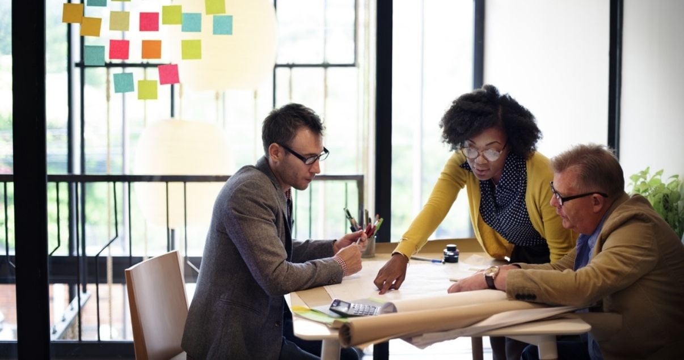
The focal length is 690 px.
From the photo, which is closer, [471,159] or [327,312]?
[327,312]

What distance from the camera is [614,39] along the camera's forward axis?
3.23m

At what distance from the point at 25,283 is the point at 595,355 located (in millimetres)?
2295

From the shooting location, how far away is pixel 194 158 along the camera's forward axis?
3.04 meters

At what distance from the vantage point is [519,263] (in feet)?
6.84

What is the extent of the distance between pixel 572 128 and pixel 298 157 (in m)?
1.78

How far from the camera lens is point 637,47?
3088 millimetres

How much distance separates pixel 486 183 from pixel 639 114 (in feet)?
3.46

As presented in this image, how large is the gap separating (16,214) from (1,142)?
1.01ft

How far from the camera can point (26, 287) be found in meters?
2.93

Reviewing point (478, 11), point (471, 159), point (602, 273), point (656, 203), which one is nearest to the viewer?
point (602, 273)

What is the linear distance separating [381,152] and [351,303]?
1522 mm

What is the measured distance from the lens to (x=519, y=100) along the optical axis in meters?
3.43

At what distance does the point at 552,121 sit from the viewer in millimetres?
3375

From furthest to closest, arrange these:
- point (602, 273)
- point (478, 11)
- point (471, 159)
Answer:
point (478, 11) > point (471, 159) > point (602, 273)

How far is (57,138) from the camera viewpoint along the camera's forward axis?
2930 millimetres

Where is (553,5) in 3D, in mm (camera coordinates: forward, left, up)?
(3377, -1036, 854)

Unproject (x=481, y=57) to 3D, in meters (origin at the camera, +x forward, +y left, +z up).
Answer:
(3.39, -0.69, 0.60)

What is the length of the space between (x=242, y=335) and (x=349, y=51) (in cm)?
163

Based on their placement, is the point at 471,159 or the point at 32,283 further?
the point at 32,283

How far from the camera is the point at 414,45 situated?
3.33 metres

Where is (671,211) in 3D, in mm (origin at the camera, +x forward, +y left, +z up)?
(2705, -1295, -123)

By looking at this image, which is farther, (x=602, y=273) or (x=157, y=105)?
(x=157, y=105)
